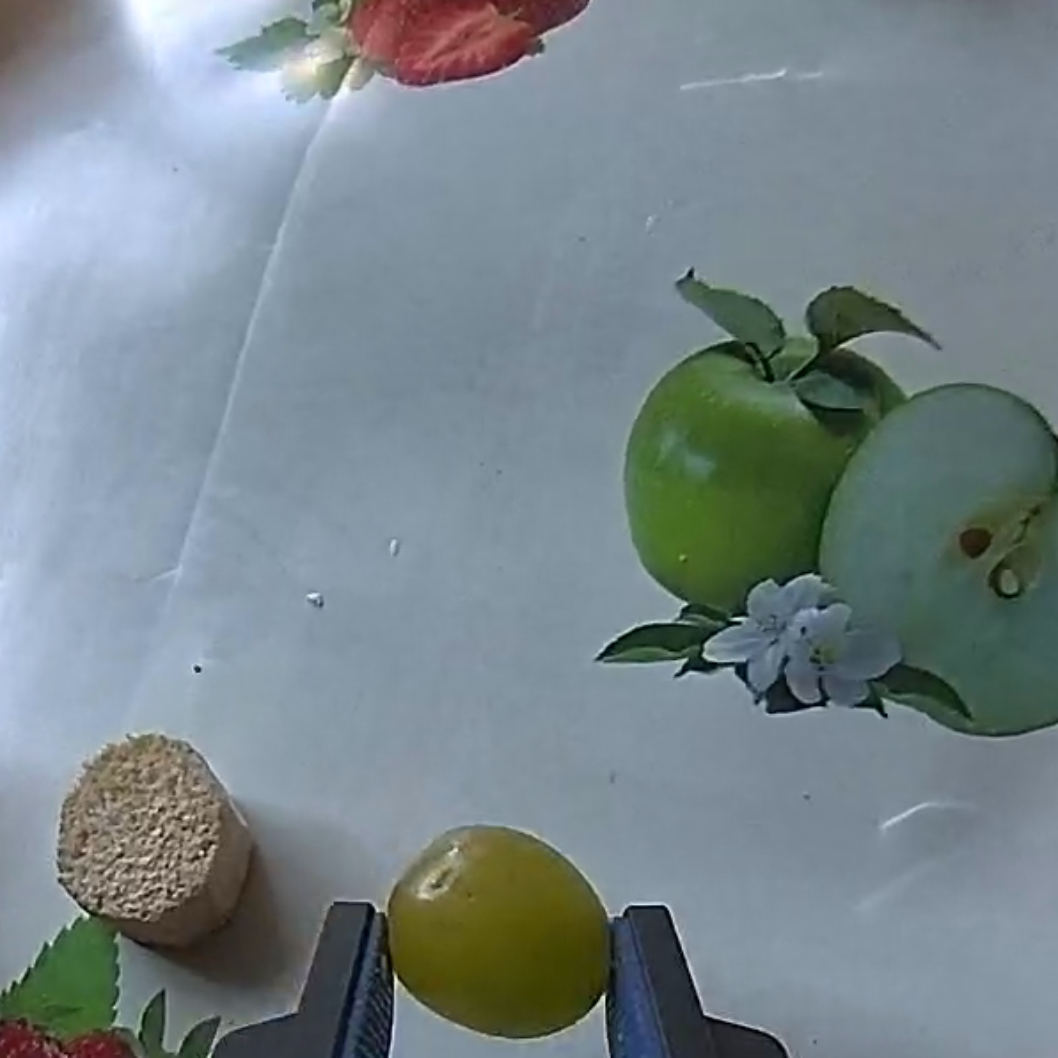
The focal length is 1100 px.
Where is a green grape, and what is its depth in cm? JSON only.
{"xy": [501, 927], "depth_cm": 11.9}
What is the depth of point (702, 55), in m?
0.218
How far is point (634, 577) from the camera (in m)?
0.172
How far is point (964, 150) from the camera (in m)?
0.192
